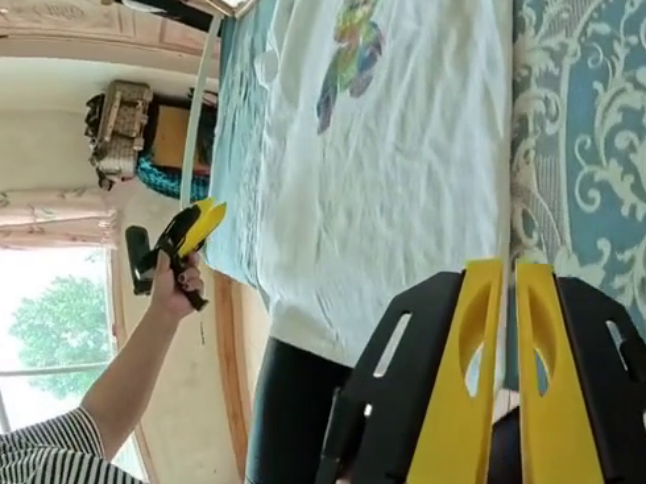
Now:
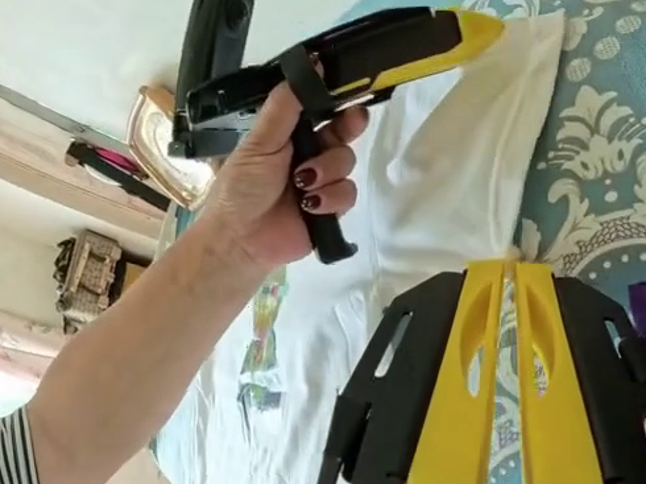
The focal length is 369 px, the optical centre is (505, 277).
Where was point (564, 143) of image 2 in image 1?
out of view
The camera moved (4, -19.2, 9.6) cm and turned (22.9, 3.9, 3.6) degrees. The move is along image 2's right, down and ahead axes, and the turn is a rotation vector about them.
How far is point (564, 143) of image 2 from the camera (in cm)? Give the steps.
In image 1: out of view, so can't triangulate
Estimated depth ≈ 20.7 cm
